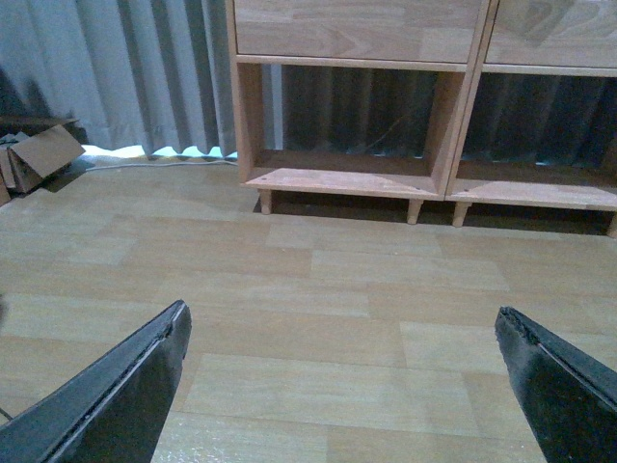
(1) In this photo, does the shelf @ (348,107) lie less than 0.7m from the point the shot was taken from? Write 1 for yes and 0 for no.
Solution: 0
(2) Tell me the distance between the camera and the surface at (114,297). I need it in meters.
Solution: 0.883m
(3) From this vantage point, how far off is the surface at (380,384)? I need it in meters.
Solution: 0.708m
(4) What's the camera depth reading for the surface at (601,193)? I need it in meters.
Solution: 1.192m
(5) In terms of depth, which comes first from the camera: the surface at (517,248) or the surface at (316,375)?
Solution: the surface at (316,375)
(6) how far away is the surface at (84,68) from the camera in this shot
I need it in meters.
Solution: 1.360m
